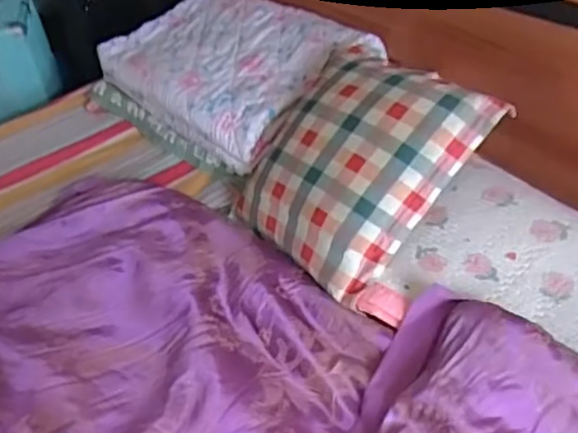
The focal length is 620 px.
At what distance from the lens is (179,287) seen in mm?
1092

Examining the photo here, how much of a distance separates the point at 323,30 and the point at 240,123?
1.084 feet

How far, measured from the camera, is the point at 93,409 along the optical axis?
3.089 feet

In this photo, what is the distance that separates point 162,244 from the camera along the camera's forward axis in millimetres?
1174

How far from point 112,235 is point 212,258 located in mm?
222

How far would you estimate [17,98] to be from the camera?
6.588 ft

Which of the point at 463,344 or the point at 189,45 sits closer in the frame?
the point at 463,344

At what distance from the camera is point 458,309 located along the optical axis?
920mm

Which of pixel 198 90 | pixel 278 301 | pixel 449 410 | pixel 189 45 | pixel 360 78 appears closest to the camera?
pixel 449 410

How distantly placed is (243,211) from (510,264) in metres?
0.53

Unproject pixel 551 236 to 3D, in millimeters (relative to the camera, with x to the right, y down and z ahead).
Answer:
(424, 33, 1018)

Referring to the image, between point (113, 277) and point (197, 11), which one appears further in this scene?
point (197, 11)

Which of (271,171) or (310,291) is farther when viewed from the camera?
(271,171)

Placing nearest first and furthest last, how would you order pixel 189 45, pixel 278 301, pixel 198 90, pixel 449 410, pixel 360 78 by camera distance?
pixel 449 410 < pixel 278 301 < pixel 360 78 < pixel 198 90 < pixel 189 45

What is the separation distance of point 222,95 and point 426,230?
56.2cm

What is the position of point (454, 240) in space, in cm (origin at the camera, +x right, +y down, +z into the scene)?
(27.6, 4.1, 104.4)

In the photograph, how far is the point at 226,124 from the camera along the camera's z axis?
1322 millimetres

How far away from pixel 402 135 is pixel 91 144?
2.842ft

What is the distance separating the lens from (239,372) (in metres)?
0.97

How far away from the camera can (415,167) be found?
101.9 cm

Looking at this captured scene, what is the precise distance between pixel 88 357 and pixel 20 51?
1.29 meters

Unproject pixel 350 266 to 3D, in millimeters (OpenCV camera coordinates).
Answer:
(101, 83, 1027)

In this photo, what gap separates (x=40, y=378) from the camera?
96.9 cm
